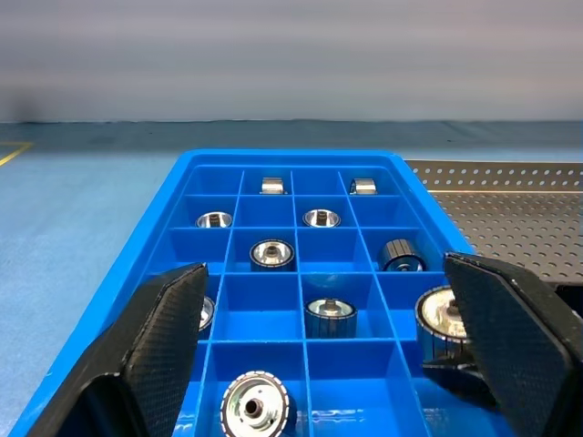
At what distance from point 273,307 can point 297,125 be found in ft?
1.431

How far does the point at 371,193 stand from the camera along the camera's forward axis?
0.360 metres

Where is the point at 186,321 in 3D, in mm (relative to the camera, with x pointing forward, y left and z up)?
(86, 25, -24)

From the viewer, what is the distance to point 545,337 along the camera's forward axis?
6.3cm

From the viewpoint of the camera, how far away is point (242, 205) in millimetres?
332

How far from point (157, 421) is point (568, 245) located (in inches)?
16.67

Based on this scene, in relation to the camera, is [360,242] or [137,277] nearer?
[137,277]

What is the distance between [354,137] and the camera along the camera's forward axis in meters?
0.580

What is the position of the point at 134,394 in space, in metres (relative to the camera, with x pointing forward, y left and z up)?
(0.061, 0.027, -0.030)

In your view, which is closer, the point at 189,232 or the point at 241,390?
the point at 241,390

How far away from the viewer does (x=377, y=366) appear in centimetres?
20.2

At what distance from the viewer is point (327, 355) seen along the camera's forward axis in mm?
198

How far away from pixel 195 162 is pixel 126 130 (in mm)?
294

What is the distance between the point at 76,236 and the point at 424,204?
314 mm

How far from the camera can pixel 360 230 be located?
0.289 meters

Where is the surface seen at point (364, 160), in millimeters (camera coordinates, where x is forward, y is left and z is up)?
(380, -80, 64)

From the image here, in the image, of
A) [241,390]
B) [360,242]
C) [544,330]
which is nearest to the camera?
[544,330]

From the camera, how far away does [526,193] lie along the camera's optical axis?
0.447 metres

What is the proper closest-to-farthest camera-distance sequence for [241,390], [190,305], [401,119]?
[190,305]
[241,390]
[401,119]

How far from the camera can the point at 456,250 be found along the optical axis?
0.236 metres

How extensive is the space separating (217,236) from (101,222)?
0.144 meters

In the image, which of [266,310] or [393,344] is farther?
[266,310]

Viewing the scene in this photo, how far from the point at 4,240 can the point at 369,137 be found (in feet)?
1.636
